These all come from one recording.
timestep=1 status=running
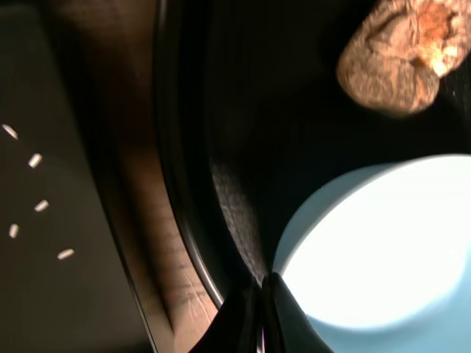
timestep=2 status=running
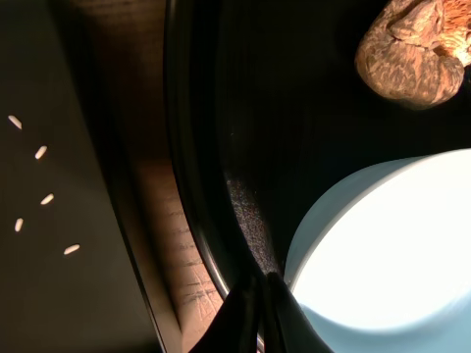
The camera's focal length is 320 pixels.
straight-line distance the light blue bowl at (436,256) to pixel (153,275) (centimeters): 13.3
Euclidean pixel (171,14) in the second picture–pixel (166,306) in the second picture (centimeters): 12.1
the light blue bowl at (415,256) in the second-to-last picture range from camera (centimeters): 14.8
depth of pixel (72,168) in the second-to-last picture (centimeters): 13.6
